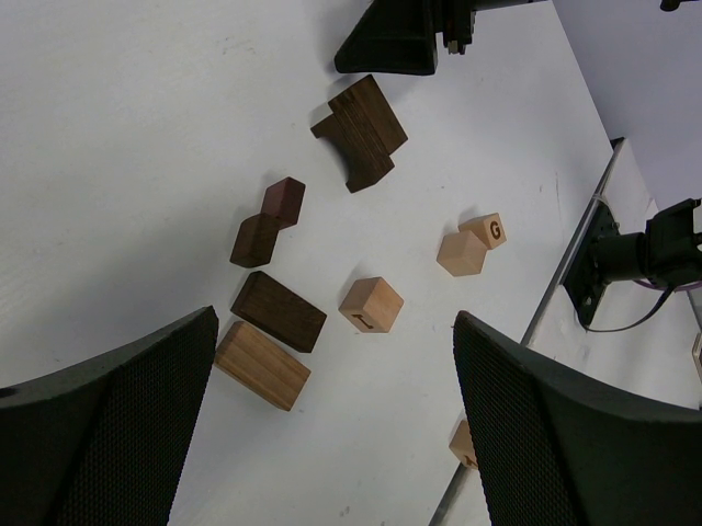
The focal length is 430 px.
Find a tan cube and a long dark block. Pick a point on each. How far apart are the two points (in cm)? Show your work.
Tan cube: at (371, 306), depth ≈ 30.3 cm
Long dark block: at (267, 304), depth ≈ 26.9 cm
Gap in the image plane ≈ 6.7 cm
Depth gap = 30.3 − 26.9 = 3.4 cm
Straight-line distance = √(gap in the image plane² + depth gap²) = √(6.7² + 3.4²) = 7.5 cm
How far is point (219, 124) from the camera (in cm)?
27.9
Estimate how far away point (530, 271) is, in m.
0.498
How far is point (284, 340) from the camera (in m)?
0.279
